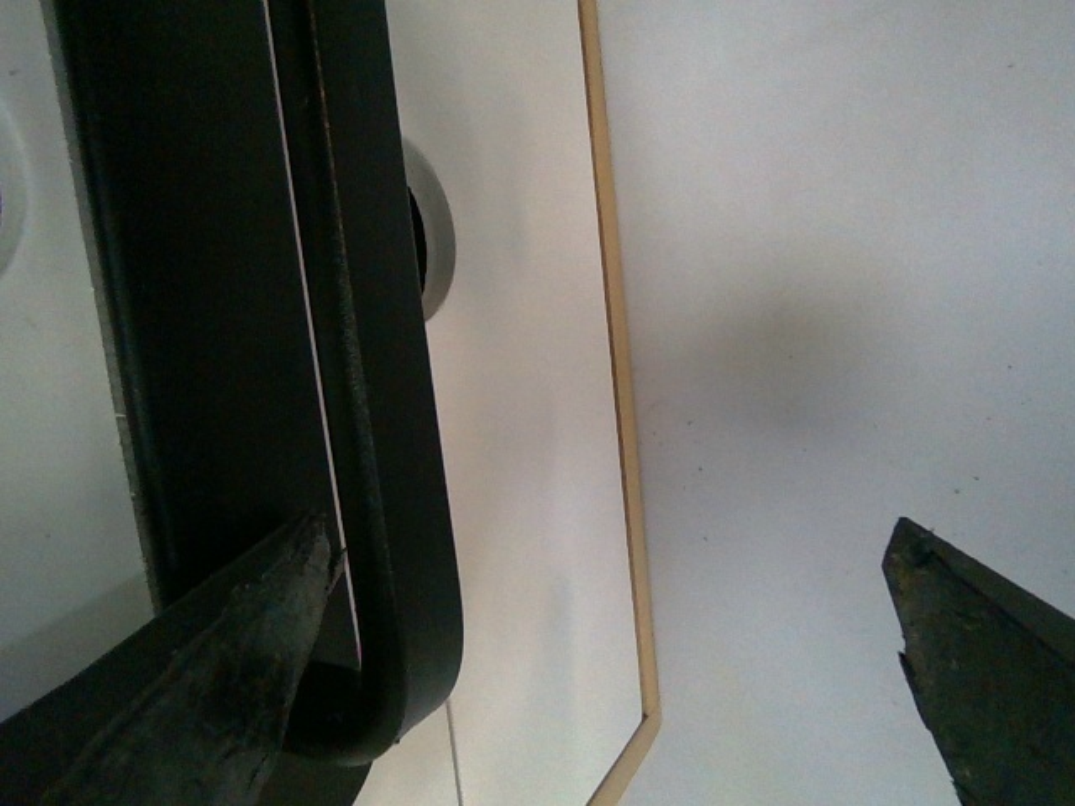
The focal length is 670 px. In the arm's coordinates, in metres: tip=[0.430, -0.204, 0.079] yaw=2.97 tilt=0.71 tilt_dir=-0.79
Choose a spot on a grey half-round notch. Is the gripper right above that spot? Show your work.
Grey half-round notch: pixel (430, 225)
Where the gripper would land: (803, 431)
Gap right in the picture ≈ -0.051 m
Gap up in the picture ≈ 0.051 m
Picture right, in the arm's axes = (cos(yaw), sin(yaw)) = (cos(2.97), sin(2.97)) = (-0.985, 0.171)
Picture up, in the arm's axes = (-sin(yaw), cos(yaw)) = (-0.171, -0.985)
Move = gap right × picture right + gap up × picture up = -0.051 × (-0.985, 0.171) + 0.051 × (-0.171, -0.985) = (0.042, -0.059) m
New position = tip + move = (0.430, -0.204) + (0.042, -0.059) = (0.472, -0.263) m
Length of the move = √(0.042² + (-0.059)²) = 0.072 m
Lined up (within 0.02 m)? 0.072 ≥ 0.02, so no
